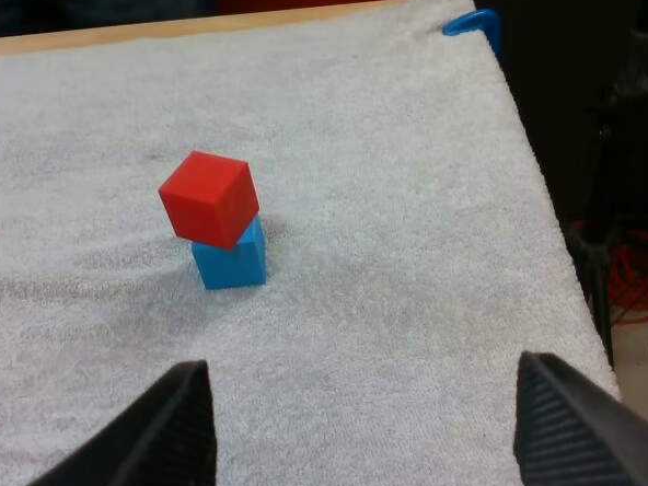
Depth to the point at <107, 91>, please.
About 0.616 m.
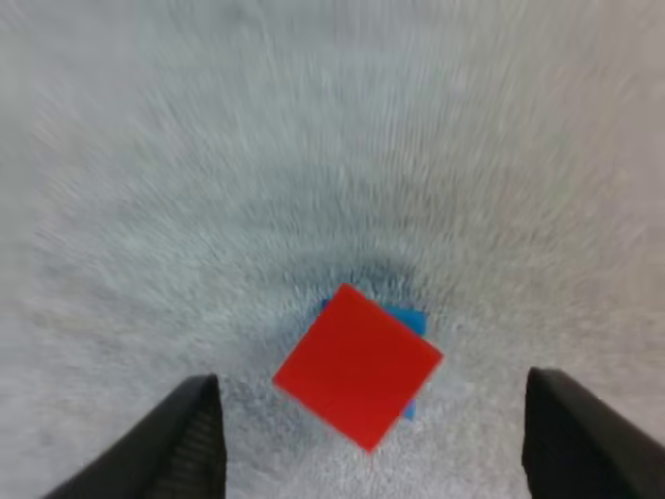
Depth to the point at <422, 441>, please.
About 0.278 m.
